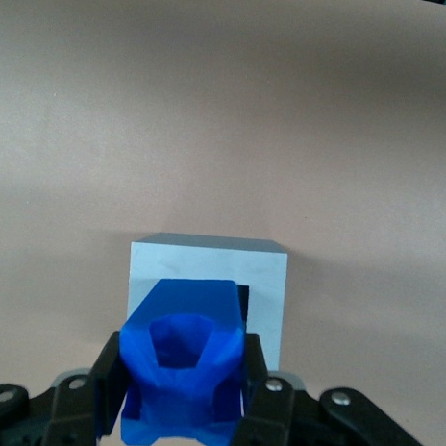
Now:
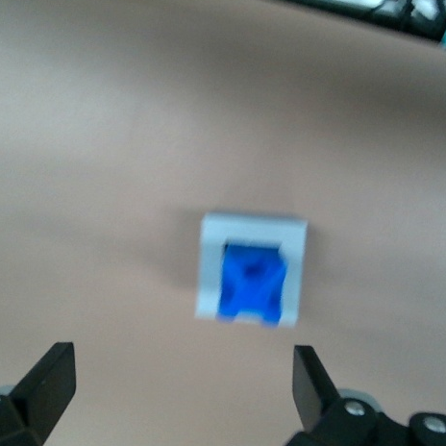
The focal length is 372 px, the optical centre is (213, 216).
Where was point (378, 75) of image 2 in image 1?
[368, 44]
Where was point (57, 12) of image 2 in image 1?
out of view
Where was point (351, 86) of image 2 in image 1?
[333, 61]
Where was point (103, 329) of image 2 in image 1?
hidden
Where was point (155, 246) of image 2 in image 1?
[77, 291]
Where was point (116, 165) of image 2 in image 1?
[19, 181]
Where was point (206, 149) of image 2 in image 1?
[141, 153]
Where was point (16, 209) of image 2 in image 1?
out of view
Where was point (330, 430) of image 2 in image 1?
on the gripper
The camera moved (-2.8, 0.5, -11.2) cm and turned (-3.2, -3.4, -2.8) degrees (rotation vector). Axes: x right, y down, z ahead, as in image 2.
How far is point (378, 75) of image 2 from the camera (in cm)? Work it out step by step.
Match in image 1: (368, 44)
Lens distortion: small
With the camera's turn undone = (368, 44) rotated by (3.2, 3.4, 2.8) degrees = (409, 22)
Disparity in y = 22 - 75 = -53 px
Pixels from centre = 22 - 216 = -194 px
Depth = (focal length * move down - pixels from centre * move ahead) / disparity = (372 * 0.5 - (-194) * (-11.2)) / (-53) = (186 - 2172.8) / (-53) = -1986.8 / (-53) = 37.5 cm
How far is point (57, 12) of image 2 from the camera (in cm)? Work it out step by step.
Match in image 1: out of view, so can't triangulate
Depth by eye ~ 40.4 cm
